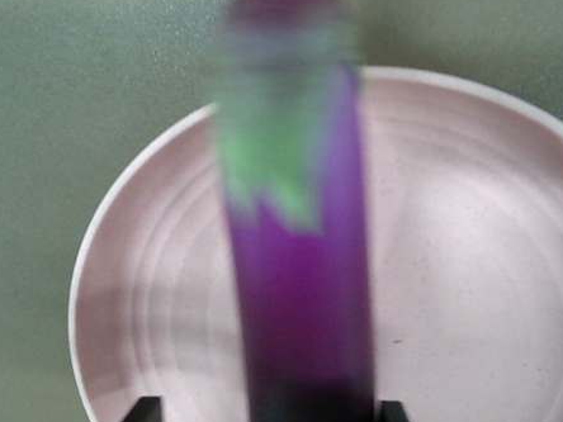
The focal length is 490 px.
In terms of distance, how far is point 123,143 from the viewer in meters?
0.175

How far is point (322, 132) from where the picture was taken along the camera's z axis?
0.417ft

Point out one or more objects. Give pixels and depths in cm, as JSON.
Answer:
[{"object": "eggplant", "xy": [297, 287], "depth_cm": 13.3}]

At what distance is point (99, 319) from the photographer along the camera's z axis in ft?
0.551

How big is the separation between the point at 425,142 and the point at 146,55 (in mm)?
93

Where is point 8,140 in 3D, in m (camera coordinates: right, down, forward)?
(-0.099, -0.025, 0.184)

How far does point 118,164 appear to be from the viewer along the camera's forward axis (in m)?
0.178

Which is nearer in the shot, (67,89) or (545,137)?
(545,137)

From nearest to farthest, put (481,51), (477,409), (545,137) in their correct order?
1. (545,137)
2. (481,51)
3. (477,409)

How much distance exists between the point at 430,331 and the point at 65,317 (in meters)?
0.145

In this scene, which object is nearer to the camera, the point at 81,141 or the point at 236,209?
the point at 236,209

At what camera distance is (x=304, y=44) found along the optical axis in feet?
0.420

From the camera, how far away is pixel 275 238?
0.131 meters

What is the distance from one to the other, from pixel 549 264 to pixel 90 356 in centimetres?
15.5

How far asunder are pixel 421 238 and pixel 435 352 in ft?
0.138

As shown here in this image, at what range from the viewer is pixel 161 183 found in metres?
0.152

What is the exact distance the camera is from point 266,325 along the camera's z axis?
135mm

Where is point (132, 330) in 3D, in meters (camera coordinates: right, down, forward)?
(-0.053, 0.043, 0.175)
